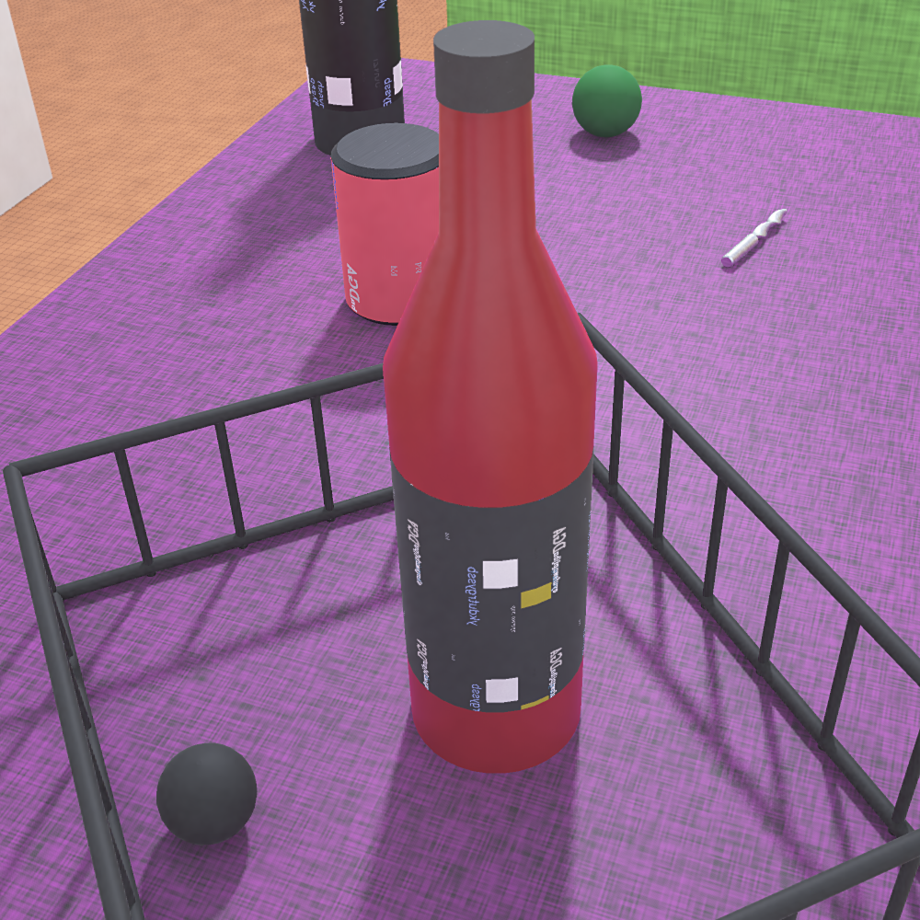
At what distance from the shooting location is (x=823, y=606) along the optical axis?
1.942 feet

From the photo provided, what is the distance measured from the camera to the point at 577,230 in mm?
891

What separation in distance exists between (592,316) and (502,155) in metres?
0.435

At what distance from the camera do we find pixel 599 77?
975 millimetres

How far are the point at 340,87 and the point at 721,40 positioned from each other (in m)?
0.565

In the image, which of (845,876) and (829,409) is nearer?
(845,876)

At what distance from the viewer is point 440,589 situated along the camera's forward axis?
18.16 inches

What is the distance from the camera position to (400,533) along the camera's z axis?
468 mm

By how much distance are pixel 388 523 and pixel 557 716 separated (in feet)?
0.566

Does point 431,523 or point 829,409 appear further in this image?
point 829,409

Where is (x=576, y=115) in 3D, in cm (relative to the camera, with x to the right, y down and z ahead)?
(9.4, -28.0, 99.6)

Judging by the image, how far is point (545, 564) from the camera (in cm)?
45.2

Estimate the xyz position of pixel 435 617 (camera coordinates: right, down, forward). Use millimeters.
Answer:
(-9, 61, 473)

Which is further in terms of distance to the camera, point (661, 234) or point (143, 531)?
point (661, 234)

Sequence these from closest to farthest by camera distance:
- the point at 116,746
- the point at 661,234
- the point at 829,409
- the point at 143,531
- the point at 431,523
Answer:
the point at 431,523 < the point at 116,746 < the point at 143,531 < the point at 829,409 < the point at 661,234

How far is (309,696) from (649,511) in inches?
8.21

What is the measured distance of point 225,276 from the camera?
0.855 metres

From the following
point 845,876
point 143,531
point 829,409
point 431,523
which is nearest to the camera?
point 845,876

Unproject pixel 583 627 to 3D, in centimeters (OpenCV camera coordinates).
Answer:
(5.1, 6.9, 50.5)

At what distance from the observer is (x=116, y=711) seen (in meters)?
0.555

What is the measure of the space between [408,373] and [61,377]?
420 mm

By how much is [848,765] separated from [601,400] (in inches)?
11.13

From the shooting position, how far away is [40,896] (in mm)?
483
